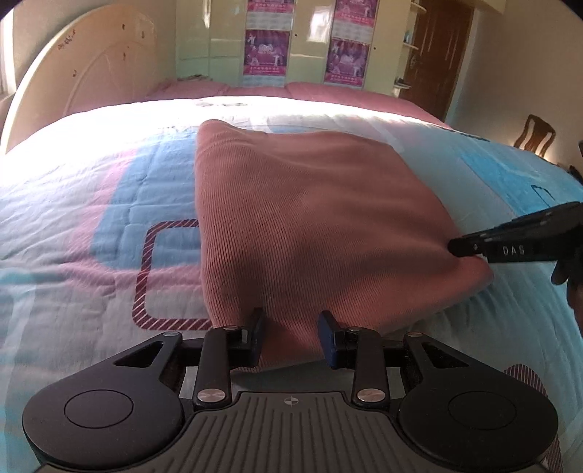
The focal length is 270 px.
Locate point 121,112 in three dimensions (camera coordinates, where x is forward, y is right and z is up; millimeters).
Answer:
(370, -310, 257)

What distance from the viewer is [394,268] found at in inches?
6.86

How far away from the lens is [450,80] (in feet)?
8.748

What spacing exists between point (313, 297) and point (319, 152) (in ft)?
0.572

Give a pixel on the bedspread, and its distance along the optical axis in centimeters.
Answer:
(109, 204), 20.1 centimeters

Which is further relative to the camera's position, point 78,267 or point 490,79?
point 490,79

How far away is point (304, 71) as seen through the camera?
2.086 meters

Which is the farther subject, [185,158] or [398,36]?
[398,36]

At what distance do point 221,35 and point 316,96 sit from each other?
1284 millimetres

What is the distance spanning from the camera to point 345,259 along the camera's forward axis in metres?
0.165

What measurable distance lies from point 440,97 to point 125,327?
4073 mm

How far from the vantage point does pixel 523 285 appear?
202 millimetres

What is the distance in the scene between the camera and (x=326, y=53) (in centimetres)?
198.3

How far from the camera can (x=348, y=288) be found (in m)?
0.158

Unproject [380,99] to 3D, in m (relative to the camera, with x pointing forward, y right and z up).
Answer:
(1.578, 0.596, 1.057)

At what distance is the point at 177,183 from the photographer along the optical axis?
0.775 ft

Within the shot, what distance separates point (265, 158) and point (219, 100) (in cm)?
31.6

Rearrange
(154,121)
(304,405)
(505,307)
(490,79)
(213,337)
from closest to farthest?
(304,405) < (213,337) < (505,307) < (154,121) < (490,79)
